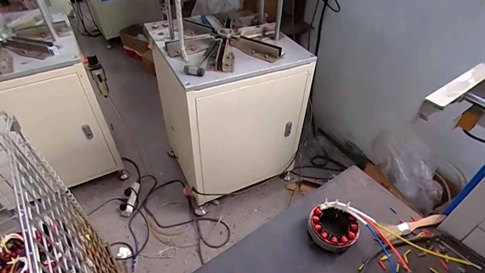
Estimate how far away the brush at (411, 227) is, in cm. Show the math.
Edges: (381, 230), (446, 216)
True size parallel to the image plane ≈ 12.8 cm
Size in pixels = √((446 − 381)² + (230 − 216)²) = 66 px
Focal length ≈ 300 px
Distance = focal length × true size / size in pixels = 300 × 12.8 / 66 = 58.2 cm
